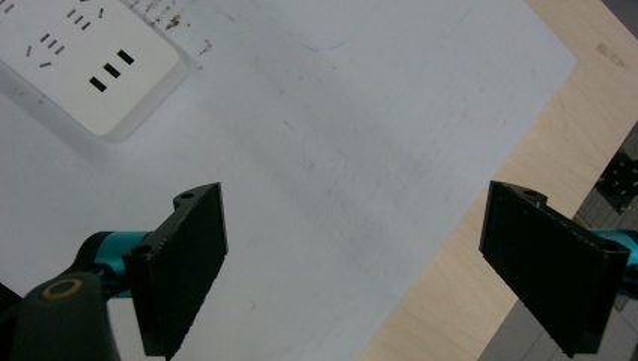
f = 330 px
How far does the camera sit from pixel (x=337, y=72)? The depth is 29.7 cm.
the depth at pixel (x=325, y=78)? 29.5 cm, roughly.
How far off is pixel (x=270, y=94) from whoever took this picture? Estimated at 28.6 cm.
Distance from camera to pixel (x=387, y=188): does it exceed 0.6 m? No.
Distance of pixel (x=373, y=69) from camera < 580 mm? Yes.
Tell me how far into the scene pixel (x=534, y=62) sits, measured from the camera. Approximately 33.4 cm.
